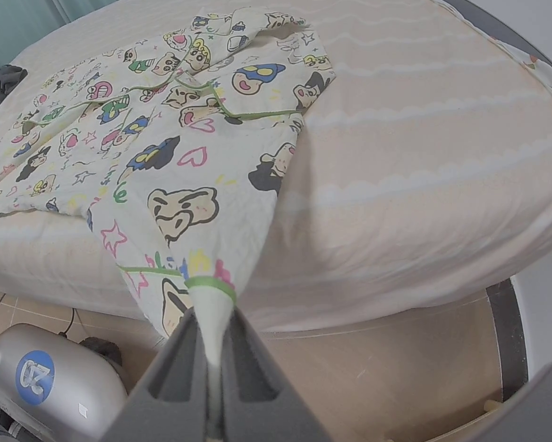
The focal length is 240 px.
From the lens, the point at <389, 260> is about 20.0 cm away.
For the point at <300, 344> versus the point at <149, 94>, closer to the camera is the point at <149, 94>.
Of the two, the point at <89, 54> and the point at <28, 332>, the one nearest the camera is the point at <28, 332>.
The range from the camera to the point at <67, 132> is 24.6 cm.
The point at <191, 77> lies at roughly 24.9 cm from the camera.
As the crow flies, the point at <149, 94> to the point at <389, 260> is 32.2 cm.
